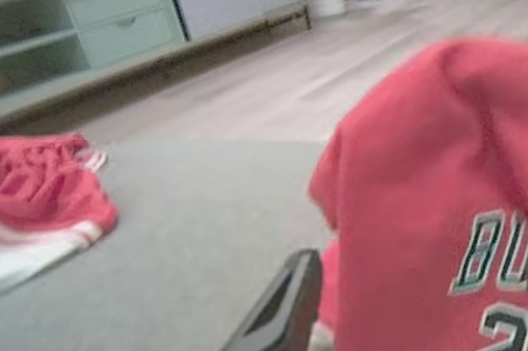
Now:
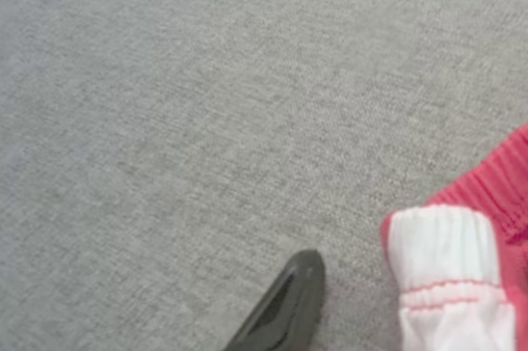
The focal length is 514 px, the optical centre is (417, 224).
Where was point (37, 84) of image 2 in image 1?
[205, 261]
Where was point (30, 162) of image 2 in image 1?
[216, 295]
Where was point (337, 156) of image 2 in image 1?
hidden
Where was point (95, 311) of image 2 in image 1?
hidden
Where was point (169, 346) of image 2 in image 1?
out of view
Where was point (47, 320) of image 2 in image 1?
out of view
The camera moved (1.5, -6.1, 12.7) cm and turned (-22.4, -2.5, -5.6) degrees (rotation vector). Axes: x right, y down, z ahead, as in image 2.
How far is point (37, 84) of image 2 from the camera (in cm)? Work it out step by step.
Same point in image 1: (205, 261)
Lens distortion: too large to triangulate
Depth ≈ 16.1 cm
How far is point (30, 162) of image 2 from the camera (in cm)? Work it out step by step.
Same point in image 1: (216, 295)
Lens distortion: too large to triangulate
Depth ≈ 13.8 cm
